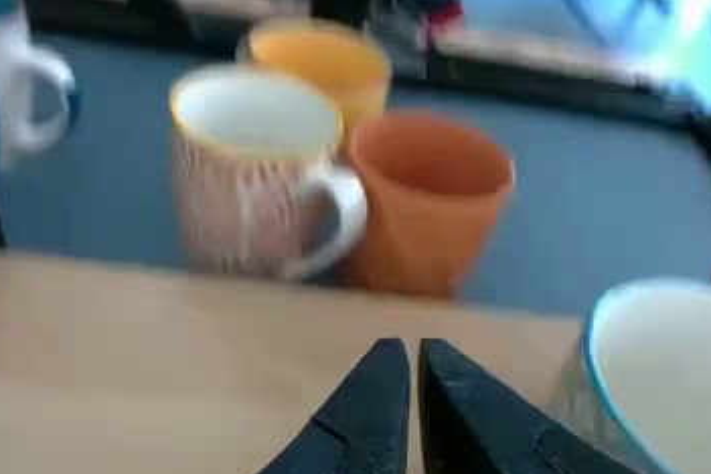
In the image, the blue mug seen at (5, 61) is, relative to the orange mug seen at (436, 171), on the left.
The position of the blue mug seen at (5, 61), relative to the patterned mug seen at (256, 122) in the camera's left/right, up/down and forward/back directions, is 13.7 cm to the left, 3.7 cm up and 2.2 cm forward.
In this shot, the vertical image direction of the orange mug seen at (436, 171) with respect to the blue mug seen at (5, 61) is down.
